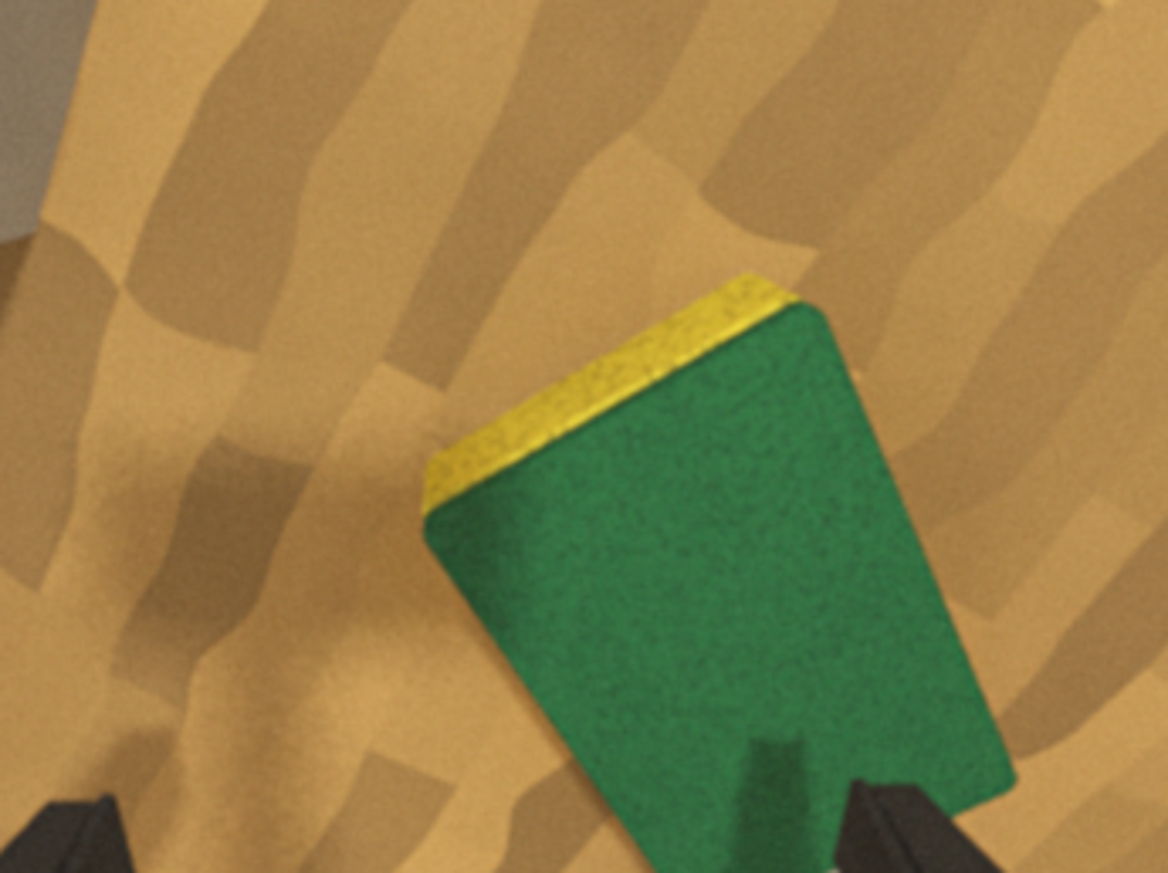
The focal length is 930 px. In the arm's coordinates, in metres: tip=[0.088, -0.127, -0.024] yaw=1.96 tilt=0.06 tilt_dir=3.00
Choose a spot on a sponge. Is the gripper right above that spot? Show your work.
Sponge: pixel (719, 597)
Where the gripper would land: (474, 610)
Offset right in the image ≈ 0.039 m
Offset up in the image ≈ 0.019 m
Image right, in the arm's axes = (cos(yaw), sin(yaw)) = (cos(1.96), sin(1.96)) = (-0.379, 0.925)
Image up, in the arm's axes = (-sin(yaw), cos(yaw)) = (-0.925, -0.379)
Move = offset right · image right + offset up · image up = 0.039 · (-0.379, 0.925) + 0.019 · (-0.925, -0.379) = (-0.032, 0.029) m
Target = tip + move = (0.088, -0.127) + (-0.032, 0.029) = (0.056, -0.098) m
Distance to move = √((-0.032)² + 0.029²) = 0.043 m
Lined up (within 0.02 m)? 0.043 ≥ 0.02, so no
